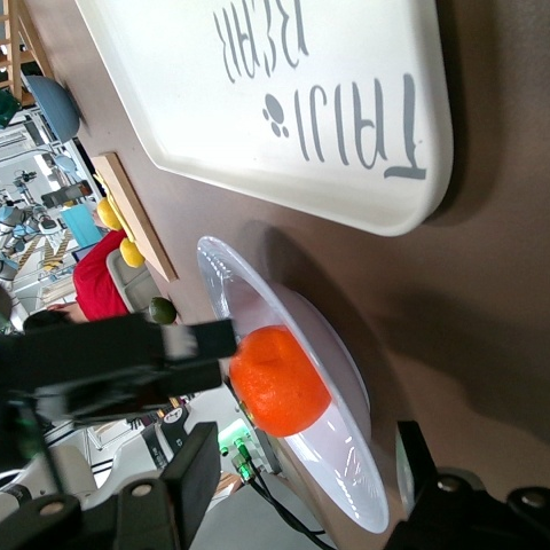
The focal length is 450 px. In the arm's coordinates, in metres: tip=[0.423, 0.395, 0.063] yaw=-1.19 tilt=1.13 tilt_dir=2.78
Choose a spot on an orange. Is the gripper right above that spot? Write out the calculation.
Orange: at (283, 394)
Where the gripper would land: (429, 353)
Gap right in the picture ≈ -0.059 m
Gap up in the picture ≈ -0.080 m
Picture right, in the arm's axes = (cos(yaw), sin(yaw)) = (cos(-1.19), sin(-1.19)) = (0.372, -0.928)
Picture up, in the arm's axes = (-sin(yaw), cos(yaw)) = (0.928, 0.372)
Move = gap right × picture right + gap up × picture up = -0.059 × (0.372, -0.928) + (-0.080) × (0.928, 0.372) = (-0.096, 0.025) m
Goal = tip + move = (0.423, 0.395) + (-0.096, 0.025) = (0.327, 0.420) m
Length of the move = √((-0.096)² + 0.025²) = 0.099 m
Lined up (within 0.02 m)? 0.099 ≥ 0.02, so no
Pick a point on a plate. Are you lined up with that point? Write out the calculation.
Plate: at (331, 449)
Where the gripper would land: (429, 353)
Gap right in the picture ≈ -0.042 m
Gap up in the picture ≈ -0.163 m
Picture right, in the arm's axes = (cos(yaw), sin(yaw)) = (cos(-1.19), sin(-1.19)) = (0.372, -0.928)
Picture up, in the arm's axes = (-sin(yaw), cos(yaw)) = (0.928, 0.372)
Move = gap right × picture right + gap up × picture up = -0.042 × (0.372, -0.928) + (-0.163) × (0.928, 0.372) = (-0.167, -0.022) m
Goal = tip + move = (0.423, 0.395) + (-0.167, -0.022) = (0.256, 0.373) m
Length of the move = √((-0.167)² + (-0.022)²) = 0.168 m
Lined up (within 0.02 m)? 0.168 ≥ 0.02, so no
